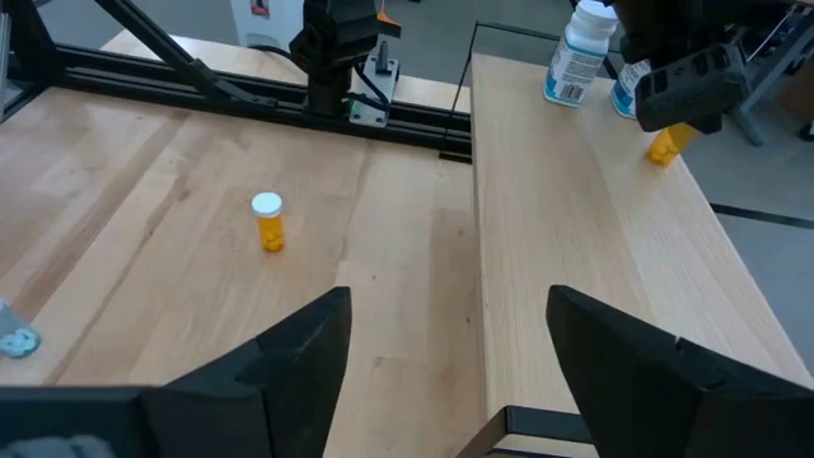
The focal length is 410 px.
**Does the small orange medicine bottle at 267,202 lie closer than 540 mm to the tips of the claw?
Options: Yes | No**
Yes

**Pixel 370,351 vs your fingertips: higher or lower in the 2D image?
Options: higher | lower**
lower

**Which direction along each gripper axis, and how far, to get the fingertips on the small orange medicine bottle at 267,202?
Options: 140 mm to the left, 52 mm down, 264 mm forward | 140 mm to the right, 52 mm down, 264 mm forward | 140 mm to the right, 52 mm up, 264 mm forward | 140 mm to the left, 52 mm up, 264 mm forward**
140 mm to the left, 52 mm down, 264 mm forward

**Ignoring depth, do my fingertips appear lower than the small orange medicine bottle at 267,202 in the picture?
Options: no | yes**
yes

